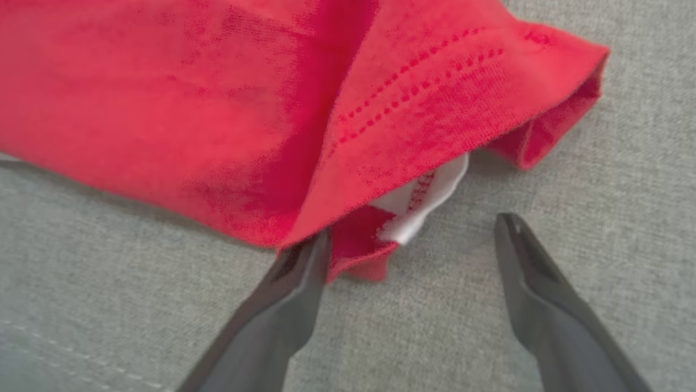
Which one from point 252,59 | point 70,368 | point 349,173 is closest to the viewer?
point 349,173

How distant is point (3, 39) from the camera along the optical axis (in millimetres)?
141

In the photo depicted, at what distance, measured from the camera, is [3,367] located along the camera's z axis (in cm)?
13.4

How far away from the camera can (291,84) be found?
9.9cm

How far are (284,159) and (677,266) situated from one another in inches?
3.57

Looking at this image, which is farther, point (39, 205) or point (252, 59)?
point (39, 205)

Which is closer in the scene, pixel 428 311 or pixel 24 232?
pixel 428 311

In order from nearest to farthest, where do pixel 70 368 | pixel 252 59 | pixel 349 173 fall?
pixel 349 173 → pixel 252 59 → pixel 70 368

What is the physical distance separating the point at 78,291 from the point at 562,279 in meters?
0.126

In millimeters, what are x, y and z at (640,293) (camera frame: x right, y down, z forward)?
(62, 21, 81)

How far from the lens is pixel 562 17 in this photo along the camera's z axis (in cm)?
10.8

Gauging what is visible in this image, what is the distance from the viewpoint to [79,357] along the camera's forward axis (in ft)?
0.400

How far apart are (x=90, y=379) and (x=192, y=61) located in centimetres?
9.1

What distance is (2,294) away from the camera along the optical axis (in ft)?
0.440

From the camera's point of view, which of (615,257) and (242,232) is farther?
(242,232)

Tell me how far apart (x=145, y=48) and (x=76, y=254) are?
0.202 feet

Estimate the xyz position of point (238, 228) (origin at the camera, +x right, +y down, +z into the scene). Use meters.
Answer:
(-0.028, 0.008, 0.110)

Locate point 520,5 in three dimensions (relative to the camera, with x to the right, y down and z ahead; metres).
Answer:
(0.049, -0.055, 0.113)

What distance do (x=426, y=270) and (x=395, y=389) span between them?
0.027 m

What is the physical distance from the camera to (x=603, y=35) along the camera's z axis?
0.337 ft

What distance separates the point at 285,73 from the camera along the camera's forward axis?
3.90 inches

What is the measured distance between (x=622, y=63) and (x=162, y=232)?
12.9cm

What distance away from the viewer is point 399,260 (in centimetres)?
9.7
